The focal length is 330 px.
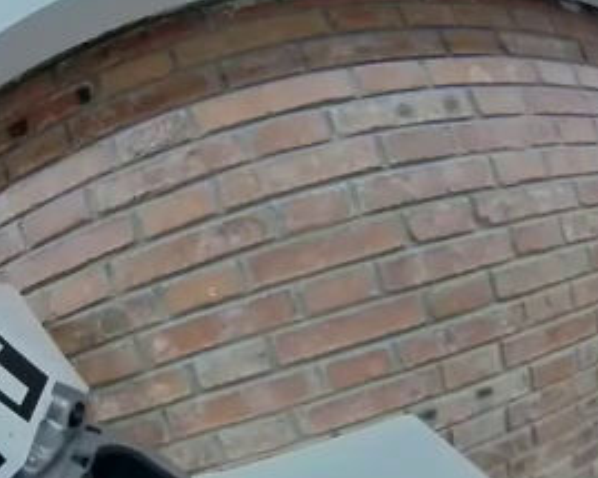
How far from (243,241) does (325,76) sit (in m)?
0.271

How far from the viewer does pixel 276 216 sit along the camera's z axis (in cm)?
47.2

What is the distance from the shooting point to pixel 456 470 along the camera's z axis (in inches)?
11.08

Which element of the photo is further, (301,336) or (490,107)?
(490,107)

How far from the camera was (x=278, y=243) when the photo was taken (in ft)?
1.532

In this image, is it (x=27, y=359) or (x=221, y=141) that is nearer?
(x=27, y=359)

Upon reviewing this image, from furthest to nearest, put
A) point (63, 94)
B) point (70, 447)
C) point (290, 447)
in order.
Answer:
point (63, 94), point (290, 447), point (70, 447)

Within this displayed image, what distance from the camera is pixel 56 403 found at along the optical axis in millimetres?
151

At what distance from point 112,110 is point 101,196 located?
0.131 metres

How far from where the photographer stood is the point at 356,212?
484 mm

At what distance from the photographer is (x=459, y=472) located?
0.276 meters

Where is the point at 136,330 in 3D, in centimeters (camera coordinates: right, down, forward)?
(-22.8, 11.6, 43.0)

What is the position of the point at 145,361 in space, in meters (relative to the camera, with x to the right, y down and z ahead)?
(-0.219, 0.160, 0.424)

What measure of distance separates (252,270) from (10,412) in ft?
1.157

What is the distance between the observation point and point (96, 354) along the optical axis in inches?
16.44

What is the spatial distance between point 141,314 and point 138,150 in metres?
0.231

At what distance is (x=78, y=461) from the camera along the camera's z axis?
0.153 meters

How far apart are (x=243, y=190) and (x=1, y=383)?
0.380 m

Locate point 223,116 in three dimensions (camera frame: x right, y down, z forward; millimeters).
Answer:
(-102, -174, 487)

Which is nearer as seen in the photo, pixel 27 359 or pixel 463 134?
pixel 27 359

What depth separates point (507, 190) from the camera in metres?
0.519

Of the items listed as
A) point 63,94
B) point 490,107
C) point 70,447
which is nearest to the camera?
point 70,447

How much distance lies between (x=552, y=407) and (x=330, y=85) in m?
0.652
